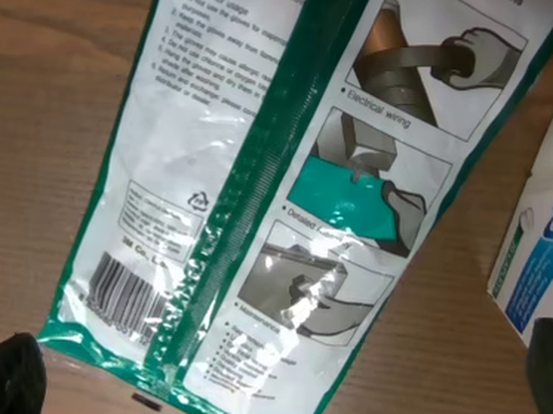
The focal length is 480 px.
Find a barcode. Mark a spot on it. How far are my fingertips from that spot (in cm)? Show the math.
Where the fingertips would meet: at (273, 370), depth ≈ 9.5 cm
Barcode: at (125, 300), depth ≈ 21.0 cm
Ahead = object depth − fingertip depth = 21.0 − 9.5 = 11.5 cm
Right of the fingertips ≈ -6.5 cm
Down from the fingertips ≈ 1.2 cm
Straight-line distance = √(ahead² + right² + down²) = √(11.5² + (-6.5)² + 1.2²) = 13.3 cm
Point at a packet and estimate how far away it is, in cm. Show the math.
Pixel: (286, 165)
Edges: (150, 20), (444, 209)
Size in the image = √((444 − 150)² + (209 − 20)²) = 350 px
Physical size ≈ 13.0 cm
Distance = focal length × physical size / size in the image = 480 × 13.0 / 350 = 17.8 cm
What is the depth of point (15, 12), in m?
0.193
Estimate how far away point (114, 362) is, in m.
0.225
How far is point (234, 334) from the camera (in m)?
0.202
